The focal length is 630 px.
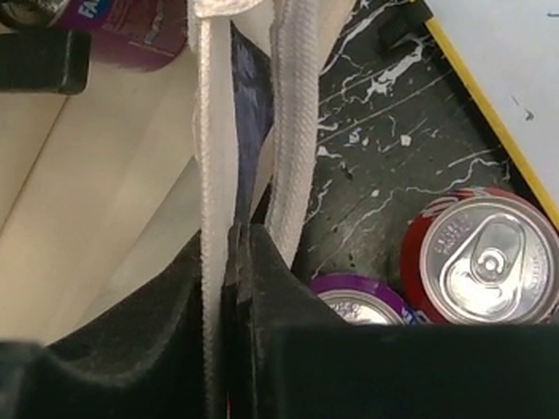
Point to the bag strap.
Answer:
[215,143]

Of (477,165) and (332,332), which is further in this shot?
(477,165)

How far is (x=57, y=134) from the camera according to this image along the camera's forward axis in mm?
373

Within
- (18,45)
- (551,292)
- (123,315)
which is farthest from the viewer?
(551,292)

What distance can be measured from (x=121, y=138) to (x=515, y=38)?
0.23 m

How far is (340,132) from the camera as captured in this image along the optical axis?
14.69 inches

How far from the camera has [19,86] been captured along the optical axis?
0.21 meters

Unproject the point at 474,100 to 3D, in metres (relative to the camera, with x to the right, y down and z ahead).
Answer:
(0.114, -0.064, 0.366)

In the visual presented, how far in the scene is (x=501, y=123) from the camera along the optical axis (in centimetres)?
33.6

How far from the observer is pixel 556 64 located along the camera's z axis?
0.31 m

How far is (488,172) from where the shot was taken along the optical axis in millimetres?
361

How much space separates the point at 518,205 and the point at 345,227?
0.438 feet

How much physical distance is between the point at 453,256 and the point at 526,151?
0.377ft

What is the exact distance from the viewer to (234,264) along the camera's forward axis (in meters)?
0.12

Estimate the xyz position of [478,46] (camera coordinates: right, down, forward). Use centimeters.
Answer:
(10.7, -8.8, 33.4)

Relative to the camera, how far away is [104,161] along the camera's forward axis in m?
0.38

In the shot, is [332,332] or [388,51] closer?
[332,332]

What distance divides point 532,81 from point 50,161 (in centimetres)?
28.0
